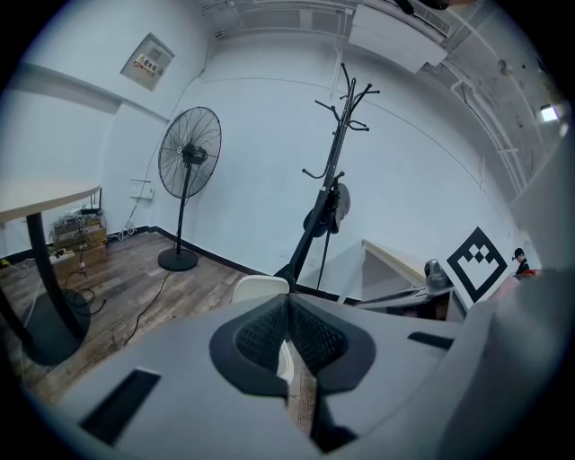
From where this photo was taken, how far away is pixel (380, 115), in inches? Close to 41.3 inches.
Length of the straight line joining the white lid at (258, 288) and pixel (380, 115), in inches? Close to 74.3 inches.
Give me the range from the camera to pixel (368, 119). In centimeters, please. 107.7 centimeters.
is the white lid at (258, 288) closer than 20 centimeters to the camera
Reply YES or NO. NO
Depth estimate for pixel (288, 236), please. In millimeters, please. 1343 millimeters from the camera.
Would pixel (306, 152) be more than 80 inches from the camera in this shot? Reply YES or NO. NO
